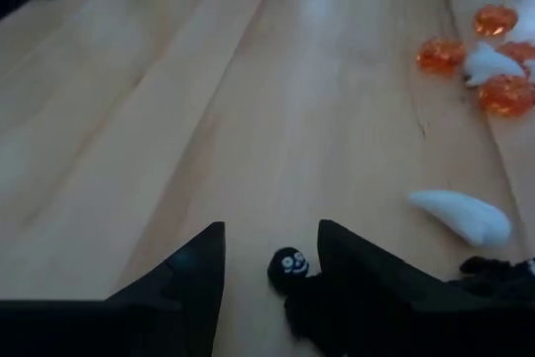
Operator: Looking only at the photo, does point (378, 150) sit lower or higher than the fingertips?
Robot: Higher.
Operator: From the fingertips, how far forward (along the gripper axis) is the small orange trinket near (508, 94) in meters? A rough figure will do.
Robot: Around 0.06 m.
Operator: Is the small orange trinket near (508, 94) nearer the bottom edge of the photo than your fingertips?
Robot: No.
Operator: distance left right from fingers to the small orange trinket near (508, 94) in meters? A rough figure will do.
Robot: Right by 0.12 m.
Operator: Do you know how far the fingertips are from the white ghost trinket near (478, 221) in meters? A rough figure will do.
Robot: Around 0.07 m.
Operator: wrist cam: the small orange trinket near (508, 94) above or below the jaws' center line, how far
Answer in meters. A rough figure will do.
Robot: Up by 0.04 m.
